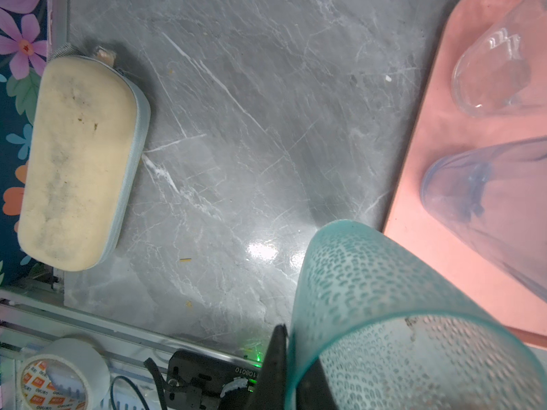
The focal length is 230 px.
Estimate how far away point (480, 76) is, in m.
0.175
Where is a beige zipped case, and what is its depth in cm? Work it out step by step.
Position in the image: (81, 159)
Edges: (68, 271), (102, 52)
Apparent span = sqrt((102 - 68)^2 + (271 - 52)^2) = 222 px
Physical span ≈ 18.5 cm
Distance from the camera = focal length * physical span / apparent span = 230 * 18.5 / 222 = 19.2 cm
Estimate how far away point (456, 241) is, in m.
0.221
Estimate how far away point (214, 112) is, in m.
0.218
